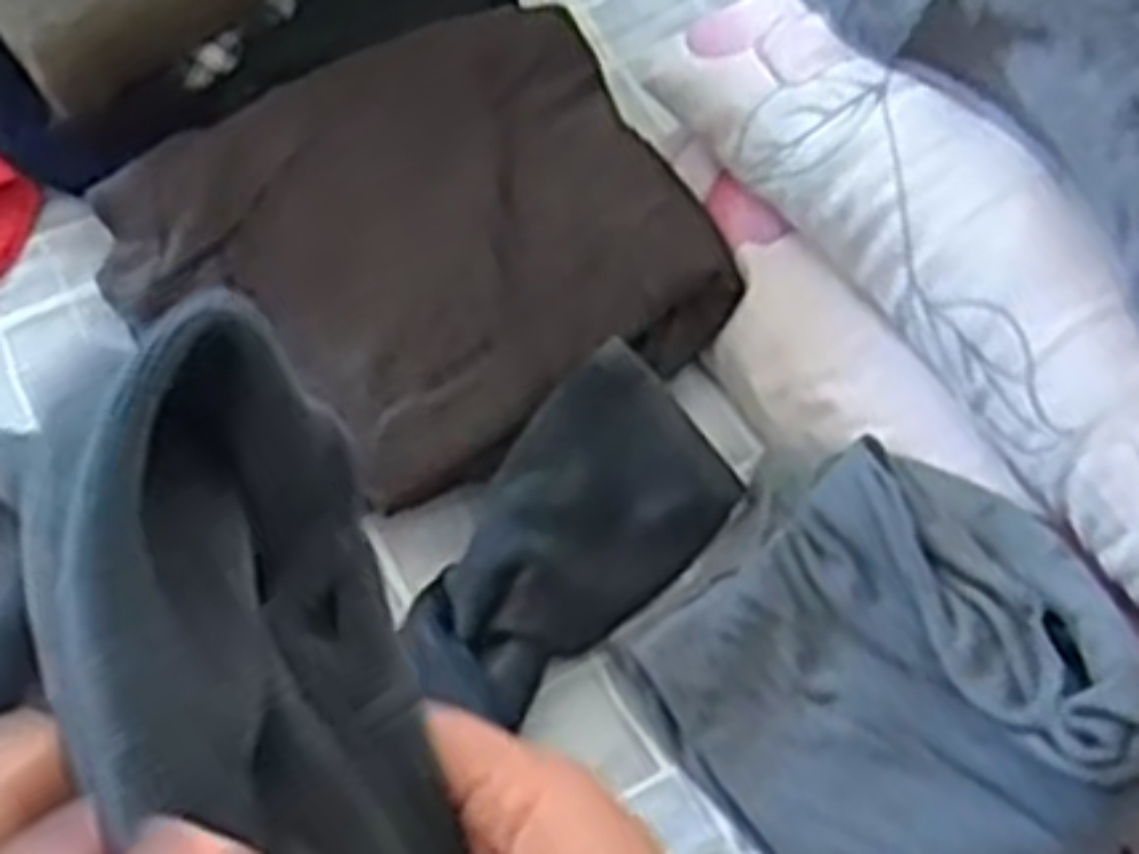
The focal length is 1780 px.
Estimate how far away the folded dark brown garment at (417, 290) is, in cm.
107.3
